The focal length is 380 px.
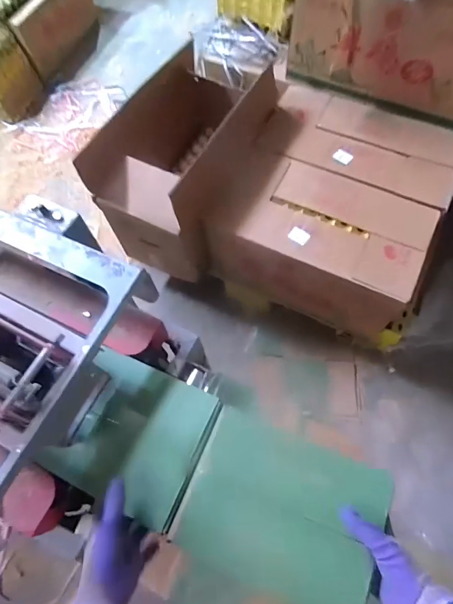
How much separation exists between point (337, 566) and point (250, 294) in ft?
2.910

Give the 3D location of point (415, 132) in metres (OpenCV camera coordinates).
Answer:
(0.605, -0.542, 1.214)

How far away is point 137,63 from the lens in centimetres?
211.0

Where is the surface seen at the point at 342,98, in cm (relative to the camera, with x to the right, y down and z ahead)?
(37.4, -65.8, 122.6)

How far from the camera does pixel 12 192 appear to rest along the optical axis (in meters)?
1.791

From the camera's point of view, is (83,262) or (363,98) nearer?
(83,262)

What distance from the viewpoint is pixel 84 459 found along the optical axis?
1.746 ft

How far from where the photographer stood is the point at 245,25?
1416mm

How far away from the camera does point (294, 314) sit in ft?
4.247

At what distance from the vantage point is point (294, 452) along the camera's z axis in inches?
24.30

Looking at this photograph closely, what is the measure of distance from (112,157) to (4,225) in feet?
2.084

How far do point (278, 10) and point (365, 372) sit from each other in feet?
4.314

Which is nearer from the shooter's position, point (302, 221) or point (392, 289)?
point (392, 289)

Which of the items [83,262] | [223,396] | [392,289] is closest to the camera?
[83,262]

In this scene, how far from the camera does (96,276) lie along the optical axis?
0.571 metres

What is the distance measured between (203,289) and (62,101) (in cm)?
142.5

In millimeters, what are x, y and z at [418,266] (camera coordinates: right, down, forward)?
(501, -92, 987)

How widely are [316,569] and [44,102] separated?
94.28 inches

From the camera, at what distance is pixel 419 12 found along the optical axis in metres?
0.995

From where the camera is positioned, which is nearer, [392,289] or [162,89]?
[392,289]

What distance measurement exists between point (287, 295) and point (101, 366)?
810 millimetres

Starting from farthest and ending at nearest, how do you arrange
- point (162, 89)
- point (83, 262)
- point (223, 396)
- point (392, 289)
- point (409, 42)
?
1. point (162, 89)
2. point (409, 42)
3. point (392, 289)
4. point (223, 396)
5. point (83, 262)

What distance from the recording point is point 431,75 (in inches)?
43.08
